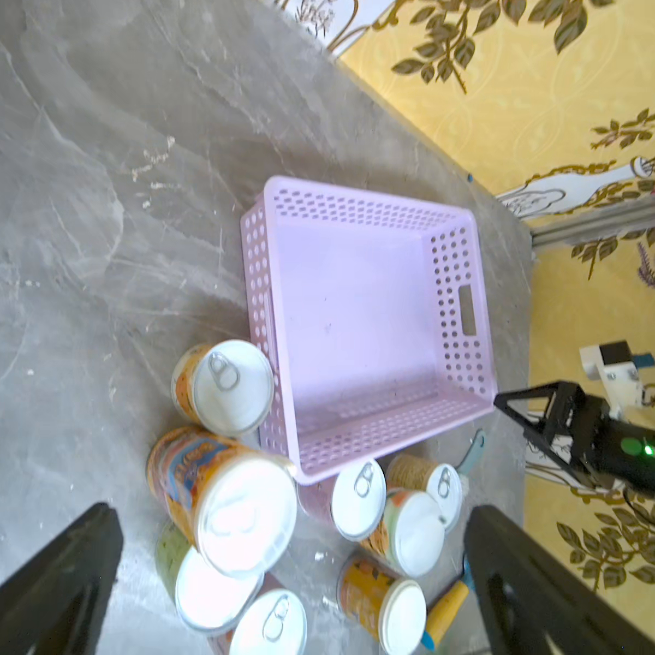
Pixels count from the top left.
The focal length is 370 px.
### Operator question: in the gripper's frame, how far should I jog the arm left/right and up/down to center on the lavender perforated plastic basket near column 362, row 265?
It's 0.10 meters to the right and 0.07 meters down.

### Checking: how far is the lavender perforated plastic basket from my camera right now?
Somewhere near 0.49 meters.

